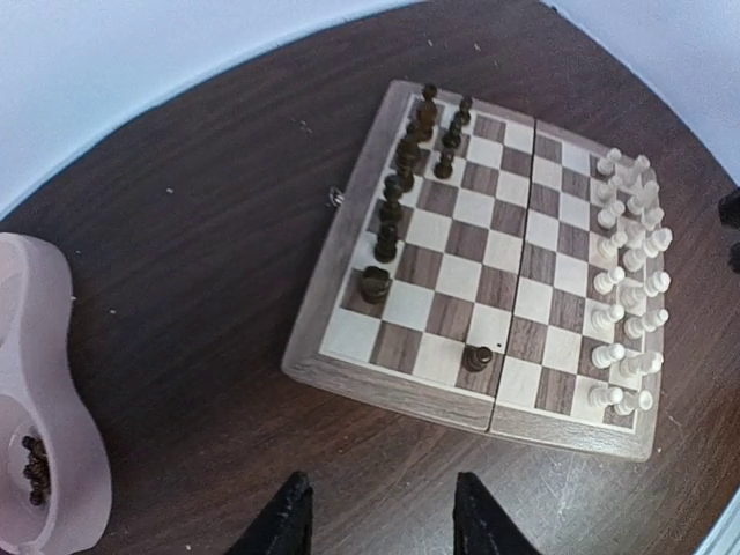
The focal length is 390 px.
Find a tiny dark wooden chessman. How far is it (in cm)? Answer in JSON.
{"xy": [376, 278], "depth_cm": 23.6}
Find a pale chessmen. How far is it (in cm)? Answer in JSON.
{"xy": [605, 280], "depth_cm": 26.8}
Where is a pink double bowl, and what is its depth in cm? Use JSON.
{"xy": [42, 266], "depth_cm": 25.3}
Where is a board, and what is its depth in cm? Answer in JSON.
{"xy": [497, 263], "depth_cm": 27.9}
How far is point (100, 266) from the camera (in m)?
0.293
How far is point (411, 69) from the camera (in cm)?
38.5
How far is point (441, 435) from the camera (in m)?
0.260
